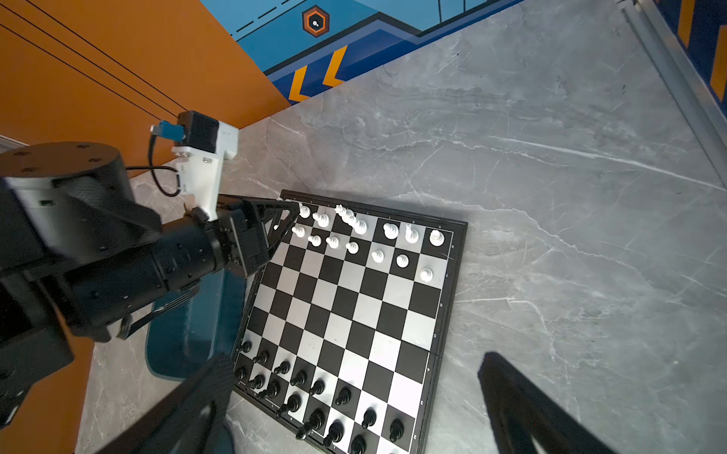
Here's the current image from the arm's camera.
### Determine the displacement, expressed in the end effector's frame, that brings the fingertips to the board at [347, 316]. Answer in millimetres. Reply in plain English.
Shift 8 millimeters left, 190 millimeters down and 204 millimeters forward.

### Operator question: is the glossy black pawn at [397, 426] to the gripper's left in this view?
No

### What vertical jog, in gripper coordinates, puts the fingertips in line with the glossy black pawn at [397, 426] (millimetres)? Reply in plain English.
It's 251 millimeters down.

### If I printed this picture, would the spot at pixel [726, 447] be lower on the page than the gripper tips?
Yes.

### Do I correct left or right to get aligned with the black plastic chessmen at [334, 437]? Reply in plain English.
Left, that's it.

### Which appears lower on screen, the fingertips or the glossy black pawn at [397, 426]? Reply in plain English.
In the image, the glossy black pawn at [397, 426] appears lower than the fingertips.

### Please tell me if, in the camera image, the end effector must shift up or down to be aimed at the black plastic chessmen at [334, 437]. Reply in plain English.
The gripper should go down.

